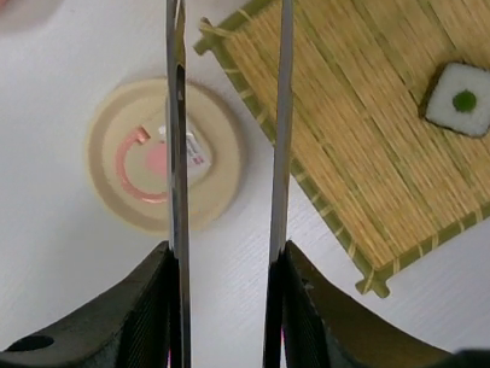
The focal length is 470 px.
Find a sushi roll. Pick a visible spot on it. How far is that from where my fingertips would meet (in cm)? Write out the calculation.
Where the fingertips would meet: pixel (226, 250), depth ≈ 14.9 cm
Sushi roll: pixel (465, 98), depth ≈ 29.2 cm
Ahead = object depth - fingertip depth = 29.2 - 14.9 = 14.3 cm
Right of the fingertips ≈ 14.4 cm
Down from the fingertips ≈ -7.5 cm
Distance = √(ahead² + right² + down²) = √(14.3² + 14.4² + (-7.5)²) = 21.6 cm
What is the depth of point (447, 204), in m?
0.326
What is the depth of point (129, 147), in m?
0.337
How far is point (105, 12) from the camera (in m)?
0.333
